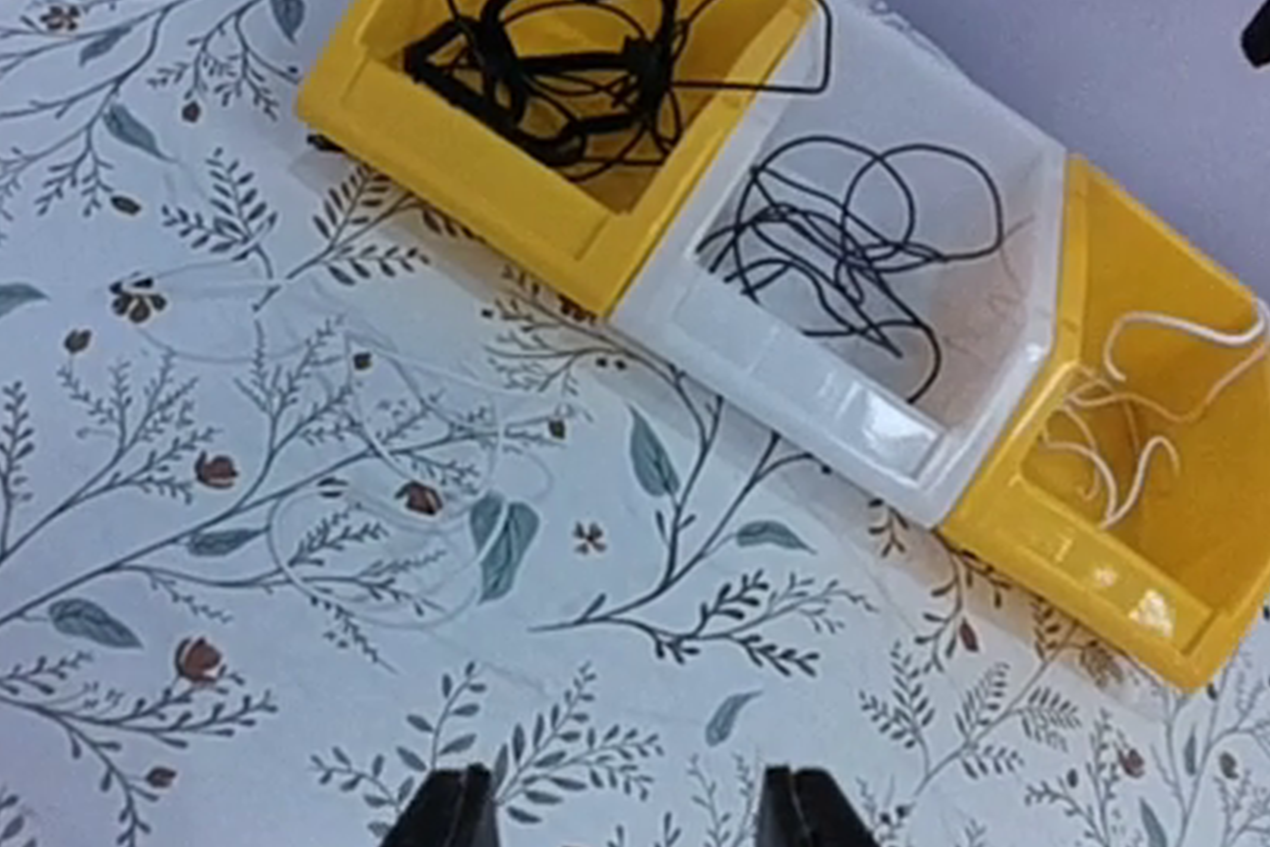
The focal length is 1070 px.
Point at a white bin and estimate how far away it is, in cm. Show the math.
Position in the image: (904, 412)
Endpoints: (721, 154), (1040, 366)
Span in pixels = sqrt((1040 - 721)^2 + (366 - 154)^2) = 383 px
True span ≈ 11.8 cm
Depth = focal length * true span / span in pixels = 1070 * 11.8 / 383 = 33.0 cm
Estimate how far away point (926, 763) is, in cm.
28.6
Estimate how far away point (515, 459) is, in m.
0.305
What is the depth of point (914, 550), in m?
0.343
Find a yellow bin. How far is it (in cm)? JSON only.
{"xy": [1246, 506], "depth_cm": 33.8}
